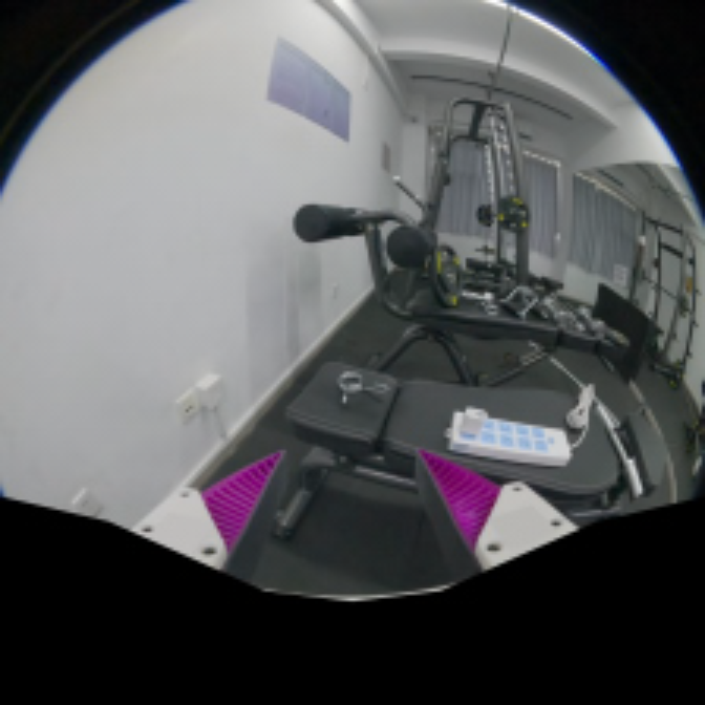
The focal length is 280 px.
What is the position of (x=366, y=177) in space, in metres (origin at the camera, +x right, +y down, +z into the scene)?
(0.120, -1.503, 2.042)

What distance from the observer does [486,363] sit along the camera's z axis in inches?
72.25

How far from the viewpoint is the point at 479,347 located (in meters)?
2.049

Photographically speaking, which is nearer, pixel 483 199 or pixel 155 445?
pixel 155 445

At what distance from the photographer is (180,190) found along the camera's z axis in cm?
56.8

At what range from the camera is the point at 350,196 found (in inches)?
71.79

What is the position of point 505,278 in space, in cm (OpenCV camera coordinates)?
(140.8, -67.4, 220.5)

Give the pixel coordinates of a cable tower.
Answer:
[511, 212]

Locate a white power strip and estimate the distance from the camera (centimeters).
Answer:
(505, 432), 51.0 centimeters

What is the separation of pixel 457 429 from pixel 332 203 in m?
1.544

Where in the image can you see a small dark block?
[354,388]

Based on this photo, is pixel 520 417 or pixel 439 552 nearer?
pixel 520 417

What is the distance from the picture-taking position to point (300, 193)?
3.900 ft

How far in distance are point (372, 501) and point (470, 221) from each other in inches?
171.65

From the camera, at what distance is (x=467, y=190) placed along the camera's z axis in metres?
3.594

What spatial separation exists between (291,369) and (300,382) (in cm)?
9.0

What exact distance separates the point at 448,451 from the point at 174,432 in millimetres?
821

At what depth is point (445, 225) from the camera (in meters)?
4.033

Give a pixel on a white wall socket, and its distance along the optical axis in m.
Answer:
(199, 404), 0.849 m

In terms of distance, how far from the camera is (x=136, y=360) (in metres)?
0.573

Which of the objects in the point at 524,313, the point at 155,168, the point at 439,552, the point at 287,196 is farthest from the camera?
the point at 287,196
